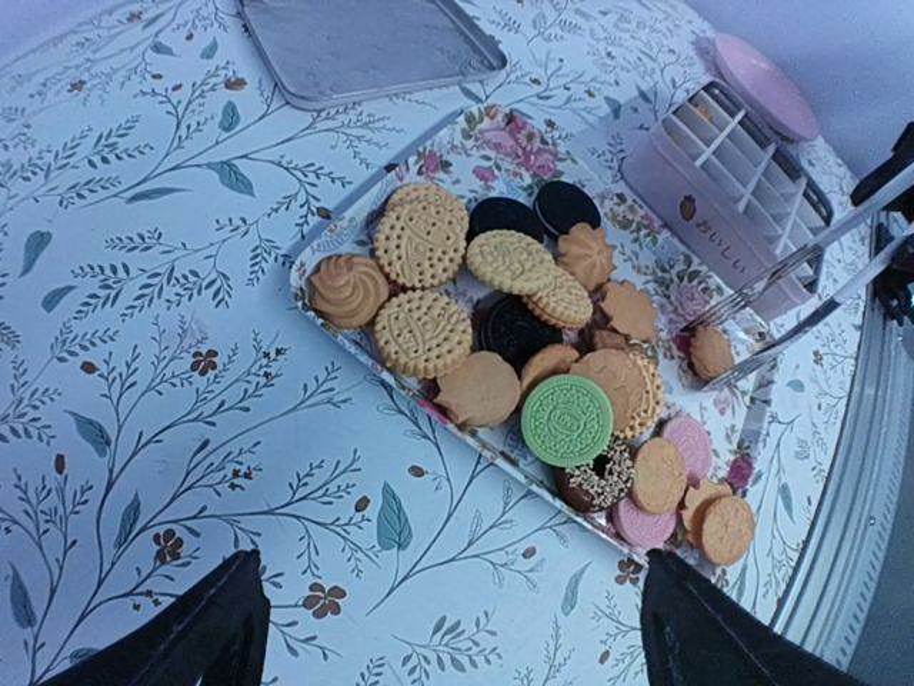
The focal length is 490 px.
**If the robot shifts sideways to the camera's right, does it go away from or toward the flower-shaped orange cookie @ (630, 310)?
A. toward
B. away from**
A.

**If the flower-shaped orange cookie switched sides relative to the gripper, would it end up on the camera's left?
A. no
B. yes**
B.

